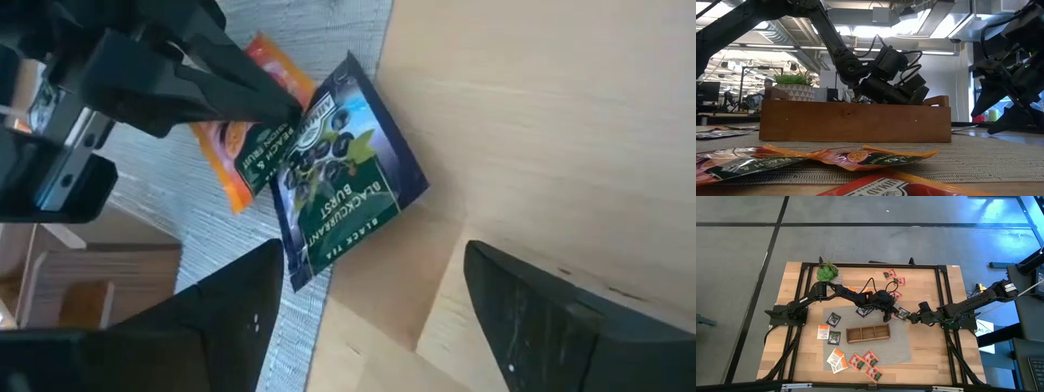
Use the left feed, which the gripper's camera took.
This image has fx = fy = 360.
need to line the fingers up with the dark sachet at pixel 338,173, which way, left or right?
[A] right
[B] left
B

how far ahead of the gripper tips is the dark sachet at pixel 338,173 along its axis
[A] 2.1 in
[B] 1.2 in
B

